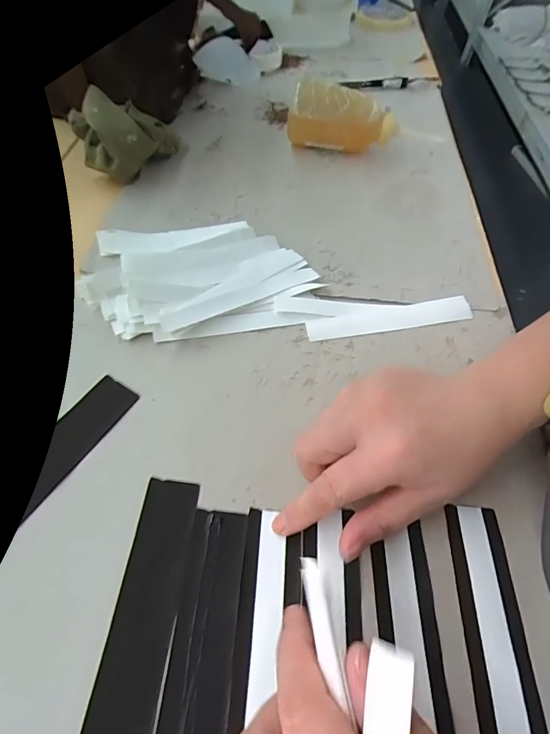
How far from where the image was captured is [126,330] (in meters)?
0.314

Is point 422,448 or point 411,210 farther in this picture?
point 411,210

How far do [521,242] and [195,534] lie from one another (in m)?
1.697

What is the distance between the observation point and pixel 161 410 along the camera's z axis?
28.4 cm

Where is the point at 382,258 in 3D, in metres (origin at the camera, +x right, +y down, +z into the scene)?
(0.103, -0.104, 0.389)

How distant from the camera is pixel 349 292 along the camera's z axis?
35.1cm

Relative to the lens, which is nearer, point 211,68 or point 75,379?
point 75,379

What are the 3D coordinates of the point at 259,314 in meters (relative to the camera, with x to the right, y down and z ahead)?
(-0.012, -0.043, 0.329)

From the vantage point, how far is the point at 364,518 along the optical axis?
22.1cm

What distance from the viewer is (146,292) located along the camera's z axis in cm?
30.6

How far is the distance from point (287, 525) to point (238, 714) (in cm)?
8.9

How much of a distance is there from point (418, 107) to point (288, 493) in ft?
2.005

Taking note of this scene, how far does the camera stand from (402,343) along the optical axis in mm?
327

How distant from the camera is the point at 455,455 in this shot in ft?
0.715

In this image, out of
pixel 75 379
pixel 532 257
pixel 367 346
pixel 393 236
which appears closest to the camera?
pixel 75 379

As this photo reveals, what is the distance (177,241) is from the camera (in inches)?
15.04

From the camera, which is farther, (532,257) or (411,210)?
(532,257)

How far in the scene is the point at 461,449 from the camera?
219mm

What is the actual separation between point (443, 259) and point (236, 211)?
208 mm

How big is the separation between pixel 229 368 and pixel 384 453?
0.455 ft

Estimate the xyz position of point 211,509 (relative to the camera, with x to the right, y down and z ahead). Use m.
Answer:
(-0.039, 0.087, 0.248)

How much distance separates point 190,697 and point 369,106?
1.710 feet

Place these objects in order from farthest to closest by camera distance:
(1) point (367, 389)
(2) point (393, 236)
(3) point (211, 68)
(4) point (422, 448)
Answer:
(3) point (211, 68) → (2) point (393, 236) → (1) point (367, 389) → (4) point (422, 448)
